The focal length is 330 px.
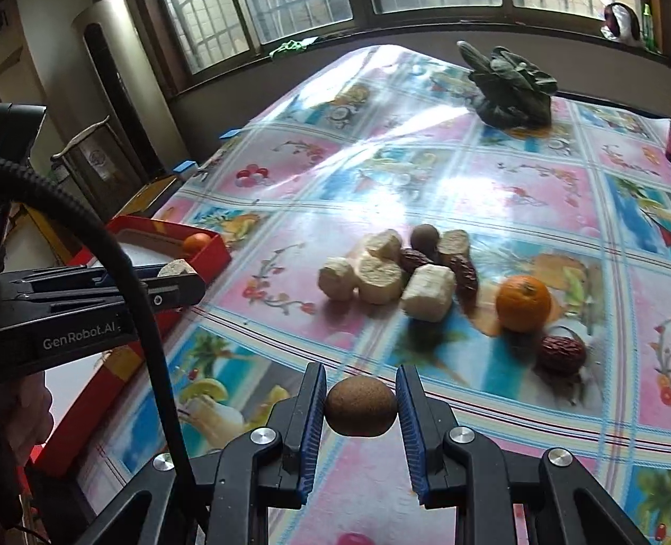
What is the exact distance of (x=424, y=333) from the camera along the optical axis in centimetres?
18.4

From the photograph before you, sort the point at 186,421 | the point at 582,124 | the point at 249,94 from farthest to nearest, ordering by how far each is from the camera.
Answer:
1. the point at 249,94
2. the point at 582,124
3. the point at 186,421

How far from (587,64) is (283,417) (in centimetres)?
139.5

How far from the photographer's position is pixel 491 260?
0.683 ft

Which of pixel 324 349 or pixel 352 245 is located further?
pixel 352 245

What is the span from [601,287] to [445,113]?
1.169 ft

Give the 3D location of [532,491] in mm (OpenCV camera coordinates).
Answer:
(48, 54, 56)

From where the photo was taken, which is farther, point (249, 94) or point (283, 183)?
point (249, 94)

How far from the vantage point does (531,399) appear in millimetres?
135

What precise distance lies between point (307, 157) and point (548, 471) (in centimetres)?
40.9

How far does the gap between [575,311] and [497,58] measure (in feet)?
1.321

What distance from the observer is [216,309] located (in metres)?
0.250

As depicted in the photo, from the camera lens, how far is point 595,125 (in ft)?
1.084

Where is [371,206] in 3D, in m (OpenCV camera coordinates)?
(0.032, -0.060, 0.291)

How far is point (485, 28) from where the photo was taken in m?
0.863

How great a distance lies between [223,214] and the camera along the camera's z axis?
0.371 meters

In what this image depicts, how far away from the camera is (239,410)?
177 millimetres
